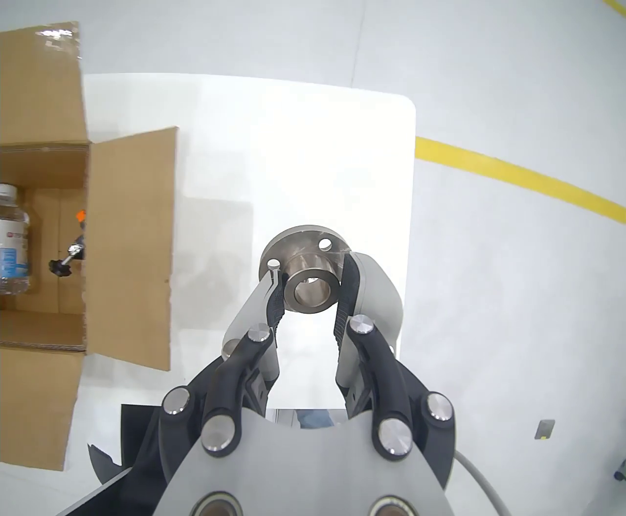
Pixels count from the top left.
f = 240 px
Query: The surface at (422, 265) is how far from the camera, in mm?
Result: 1075 mm
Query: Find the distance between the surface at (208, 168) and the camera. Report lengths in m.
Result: 0.405 m
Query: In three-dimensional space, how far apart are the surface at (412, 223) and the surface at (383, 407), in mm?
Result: 1123 mm
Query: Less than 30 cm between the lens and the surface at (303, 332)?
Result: No
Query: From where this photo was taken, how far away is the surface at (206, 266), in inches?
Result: 16.2 in
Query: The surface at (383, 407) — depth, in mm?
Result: 61 mm
